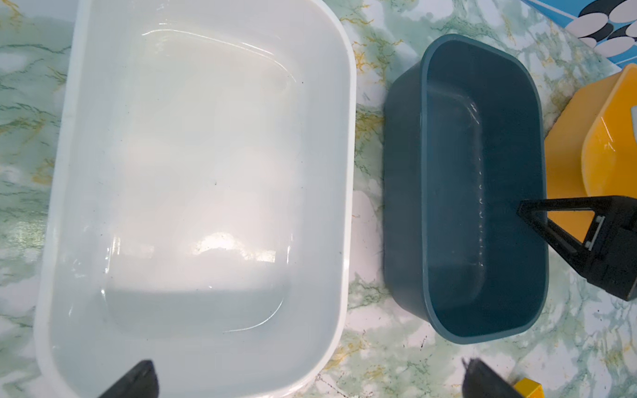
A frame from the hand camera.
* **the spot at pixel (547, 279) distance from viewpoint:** 30.6 centimeters
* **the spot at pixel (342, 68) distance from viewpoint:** 22.2 centimeters
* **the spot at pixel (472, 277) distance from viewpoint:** 35.2 centimeters
